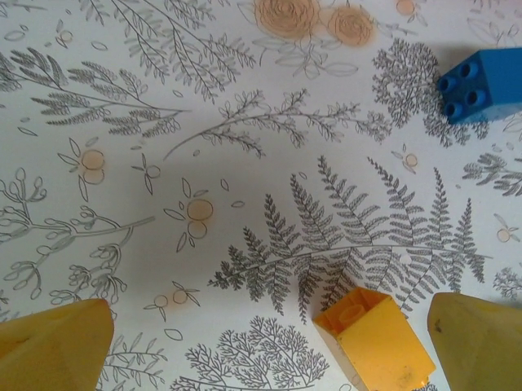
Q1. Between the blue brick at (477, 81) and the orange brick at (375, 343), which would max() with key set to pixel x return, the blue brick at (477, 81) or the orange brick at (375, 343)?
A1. the blue brick

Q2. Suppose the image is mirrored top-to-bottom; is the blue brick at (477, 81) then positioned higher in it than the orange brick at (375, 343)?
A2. no

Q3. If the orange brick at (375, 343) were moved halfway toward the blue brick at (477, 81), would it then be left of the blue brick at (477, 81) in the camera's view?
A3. yes

